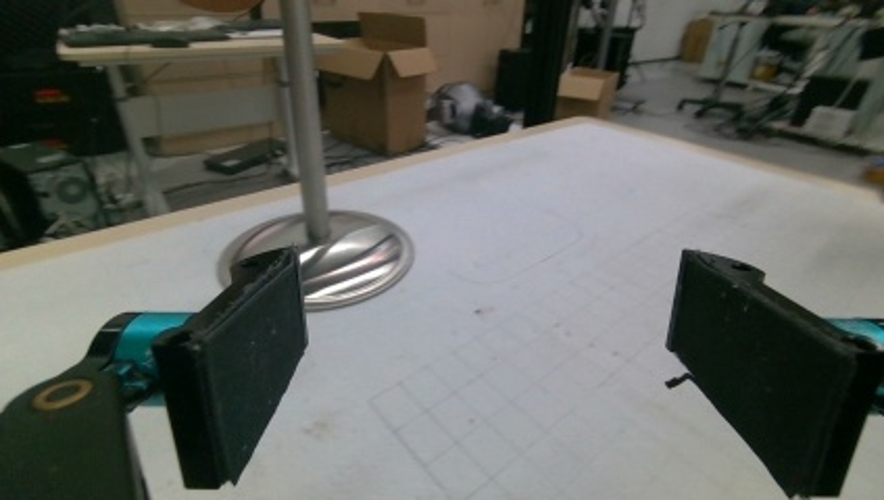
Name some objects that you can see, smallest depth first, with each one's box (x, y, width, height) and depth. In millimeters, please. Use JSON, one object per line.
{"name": "white desk", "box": [0, 121, 884, 379], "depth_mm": 273}
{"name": "silver metal stand", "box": [221, 0, 194, 310], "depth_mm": 343}
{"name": "black computer tower", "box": [0, 144, 106, 100], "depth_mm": 1276}
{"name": "white desk", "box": [56, 38, 240, 177], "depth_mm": 1659}
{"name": "silver metal stand", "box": [106, 65, 63, 150], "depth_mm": 1693}
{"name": "silver metal stand", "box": [275, 54, 25, 125], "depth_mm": 1852}
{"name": "brown cardboard box", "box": [317, 12, 119, 142], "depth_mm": 2270}
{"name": "brown cardboard box", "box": [555, 67, 64, 52], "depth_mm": 2652}
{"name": "black computer tower", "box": [494, 48, 38, 62], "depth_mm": 3209}
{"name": "silver metal stand", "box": [596, 0, 21, 71], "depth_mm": 3412}
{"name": "brown cardboard box", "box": [682, 19, 33, 44], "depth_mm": 5359}

